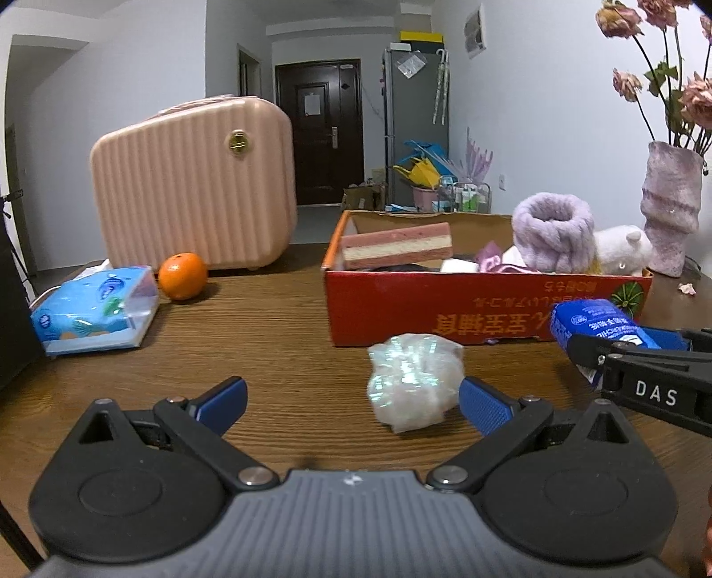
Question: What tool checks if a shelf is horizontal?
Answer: A spirit level

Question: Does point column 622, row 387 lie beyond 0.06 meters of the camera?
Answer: Yes

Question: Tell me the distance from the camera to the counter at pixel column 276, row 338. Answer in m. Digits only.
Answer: 0.302

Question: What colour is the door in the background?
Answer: Dark brown

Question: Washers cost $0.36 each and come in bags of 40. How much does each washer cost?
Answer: Each washer costs $0.36.

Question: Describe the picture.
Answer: A gripper reaches toward a crumpled, shiny whitish object on a wooden table, with a red box of items, an orange, a pink case and a vase of flowers behind it.

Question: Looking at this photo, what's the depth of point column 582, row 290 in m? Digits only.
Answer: 0.245

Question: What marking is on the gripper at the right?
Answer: It has the letters DAS printed in white.

